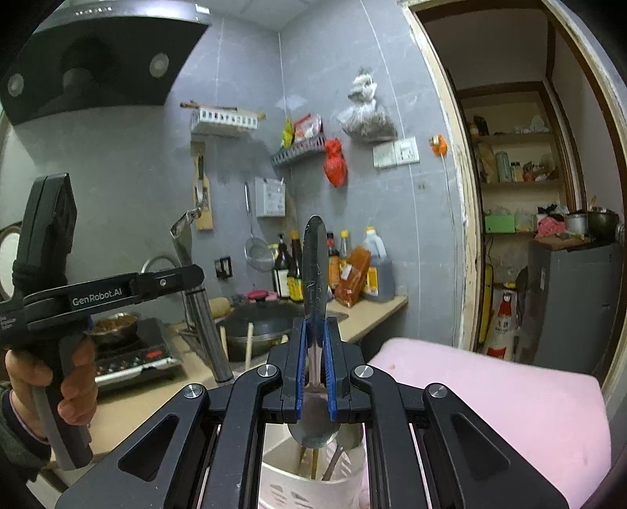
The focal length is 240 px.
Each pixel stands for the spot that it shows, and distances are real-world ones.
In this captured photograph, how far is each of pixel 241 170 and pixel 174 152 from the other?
0.986 feet

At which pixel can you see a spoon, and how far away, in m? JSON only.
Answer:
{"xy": [315, 274], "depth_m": 0.106}

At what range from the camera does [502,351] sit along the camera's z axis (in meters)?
1.205

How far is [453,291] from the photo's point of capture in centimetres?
69.1

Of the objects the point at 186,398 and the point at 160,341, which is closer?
the point at 186,398

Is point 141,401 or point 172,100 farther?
point 172,100

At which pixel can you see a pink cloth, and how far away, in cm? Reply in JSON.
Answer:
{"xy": [490, 391], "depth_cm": 25.4}

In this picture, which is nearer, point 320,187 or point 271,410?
point 271,410

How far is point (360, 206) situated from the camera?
887mm

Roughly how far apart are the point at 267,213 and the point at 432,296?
2.307ft

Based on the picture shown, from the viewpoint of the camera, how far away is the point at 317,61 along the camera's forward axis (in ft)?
2.860

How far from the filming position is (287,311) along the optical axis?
2.180ft

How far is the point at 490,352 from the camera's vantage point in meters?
1.280

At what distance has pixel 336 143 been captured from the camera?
86.3cm

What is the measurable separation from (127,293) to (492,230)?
1.965m

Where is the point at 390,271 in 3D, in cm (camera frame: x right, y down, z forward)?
(26.9, 3.3, 79.1)

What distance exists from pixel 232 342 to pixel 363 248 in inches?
20.95

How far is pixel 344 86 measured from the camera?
0.816 metres

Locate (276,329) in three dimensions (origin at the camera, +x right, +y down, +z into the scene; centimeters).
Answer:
(-8.5, 16.9, 58.3)
